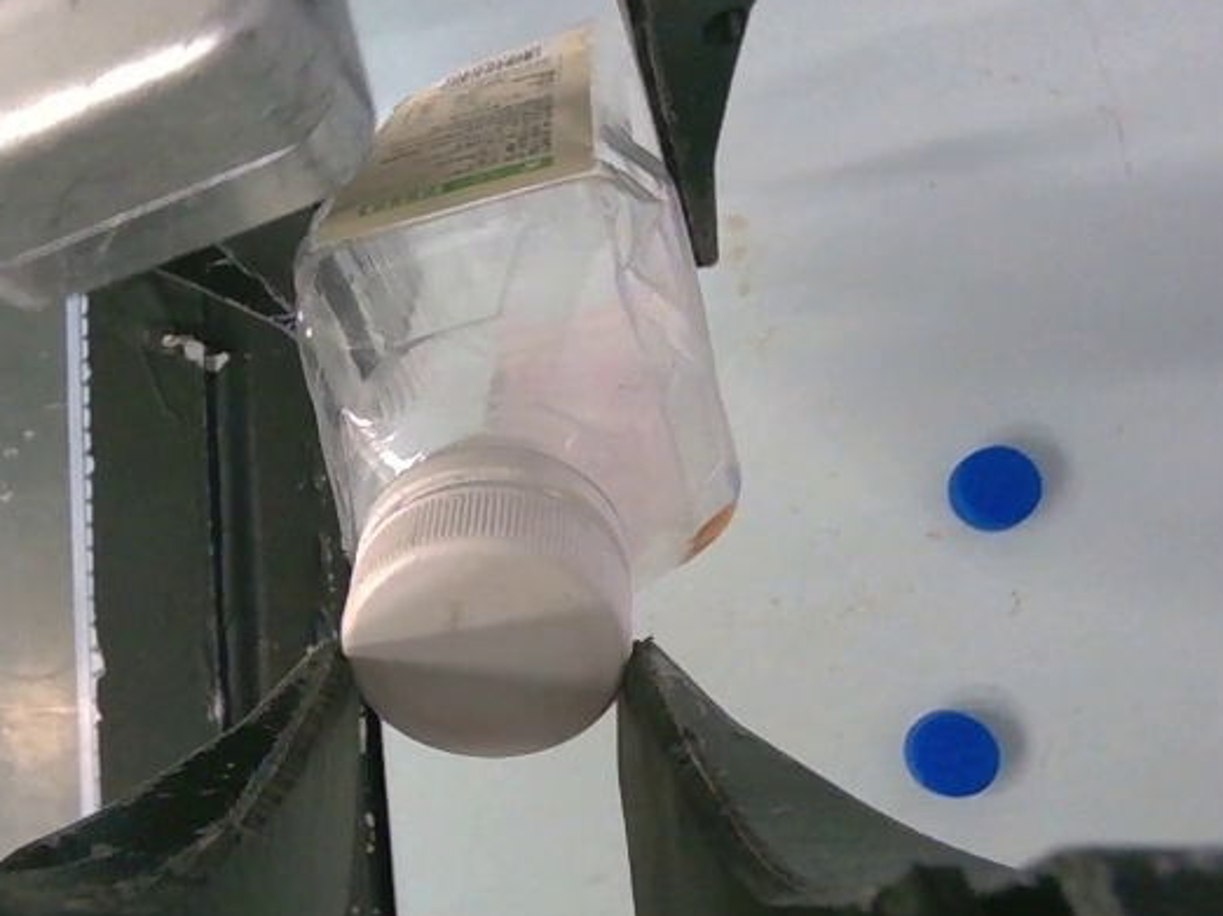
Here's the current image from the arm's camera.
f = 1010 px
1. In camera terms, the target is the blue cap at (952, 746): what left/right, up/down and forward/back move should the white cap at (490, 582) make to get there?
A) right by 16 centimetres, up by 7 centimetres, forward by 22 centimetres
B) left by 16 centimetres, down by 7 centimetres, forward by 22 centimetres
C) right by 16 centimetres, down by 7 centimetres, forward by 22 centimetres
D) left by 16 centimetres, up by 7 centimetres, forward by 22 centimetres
C
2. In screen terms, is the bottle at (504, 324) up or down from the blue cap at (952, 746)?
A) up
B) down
A
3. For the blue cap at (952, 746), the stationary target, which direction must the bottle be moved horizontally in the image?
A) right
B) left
A
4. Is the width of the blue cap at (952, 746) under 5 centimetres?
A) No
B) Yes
B
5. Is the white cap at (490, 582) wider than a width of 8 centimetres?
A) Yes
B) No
B
